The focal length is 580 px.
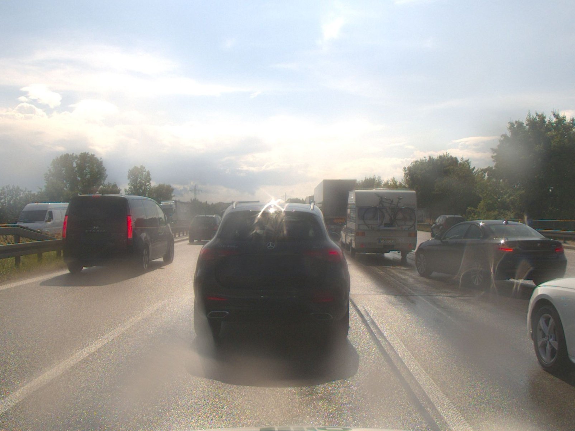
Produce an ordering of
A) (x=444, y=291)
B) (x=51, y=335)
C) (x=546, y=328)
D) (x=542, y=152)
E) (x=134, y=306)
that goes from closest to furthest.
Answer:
(x=546, y=328) → (x=51, y=335) → (x=134, y=306) → (x=444, y=291) → (x=542, y=152)

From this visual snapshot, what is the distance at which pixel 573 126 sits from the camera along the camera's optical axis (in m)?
43.6

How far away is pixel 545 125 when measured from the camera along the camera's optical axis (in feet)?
151

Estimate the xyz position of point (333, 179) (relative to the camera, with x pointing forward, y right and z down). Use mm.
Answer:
(43583, 3461, -2581)

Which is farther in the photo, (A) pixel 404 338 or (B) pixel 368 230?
(B) pixel 368 230

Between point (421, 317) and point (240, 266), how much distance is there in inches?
149

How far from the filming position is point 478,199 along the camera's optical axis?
64329 millimetres

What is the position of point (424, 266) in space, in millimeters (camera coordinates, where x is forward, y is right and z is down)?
(15157, 3567, 1259)

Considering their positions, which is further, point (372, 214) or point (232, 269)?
point (372, 214)

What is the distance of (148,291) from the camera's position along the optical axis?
1138 centimetres

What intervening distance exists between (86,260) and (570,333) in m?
11.0

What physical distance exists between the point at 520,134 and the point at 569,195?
5751mm

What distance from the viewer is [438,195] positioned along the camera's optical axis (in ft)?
234

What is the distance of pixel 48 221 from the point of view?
1471 inches

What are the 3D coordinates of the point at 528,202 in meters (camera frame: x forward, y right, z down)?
(45.46, 18.70, -0.95)

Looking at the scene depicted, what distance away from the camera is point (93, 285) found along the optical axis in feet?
41.4

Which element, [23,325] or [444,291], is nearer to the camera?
[23,325]

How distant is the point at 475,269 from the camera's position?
1277cm

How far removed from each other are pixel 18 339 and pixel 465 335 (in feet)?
18.4

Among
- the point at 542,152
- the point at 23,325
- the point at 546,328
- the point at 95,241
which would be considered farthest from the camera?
the point at 542,152

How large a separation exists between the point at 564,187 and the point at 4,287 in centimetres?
3956

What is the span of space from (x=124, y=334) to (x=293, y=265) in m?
2.46

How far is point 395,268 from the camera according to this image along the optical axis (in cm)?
2010
